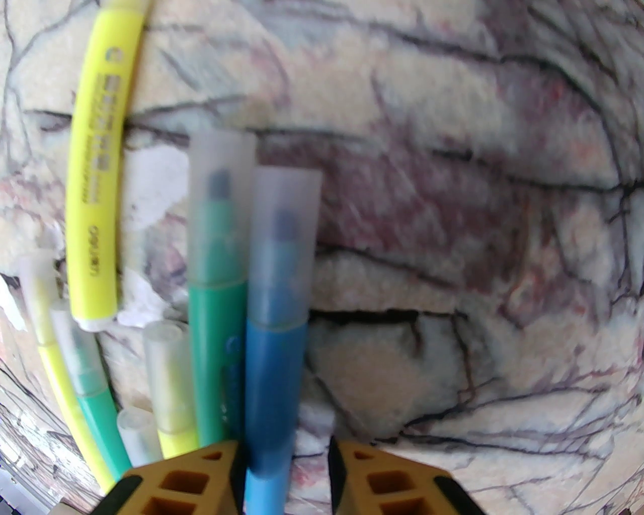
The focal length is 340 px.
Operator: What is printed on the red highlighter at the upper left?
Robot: It's yellow, not red, with dark printed lettering.
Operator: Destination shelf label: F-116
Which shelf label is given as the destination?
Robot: The destination shelf label is F-116.
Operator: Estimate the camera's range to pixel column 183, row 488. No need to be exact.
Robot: 65 mm.
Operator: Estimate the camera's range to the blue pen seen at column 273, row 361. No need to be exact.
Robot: 77 mm.
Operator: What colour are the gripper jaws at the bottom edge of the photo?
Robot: The gripper jaws are orange-tan with black edges.
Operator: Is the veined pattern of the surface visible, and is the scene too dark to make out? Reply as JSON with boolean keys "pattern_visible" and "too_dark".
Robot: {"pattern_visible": true, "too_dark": false}
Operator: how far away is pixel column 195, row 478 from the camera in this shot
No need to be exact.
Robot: 64 mm.
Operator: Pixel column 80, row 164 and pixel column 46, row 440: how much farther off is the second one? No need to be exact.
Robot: 76 mm.
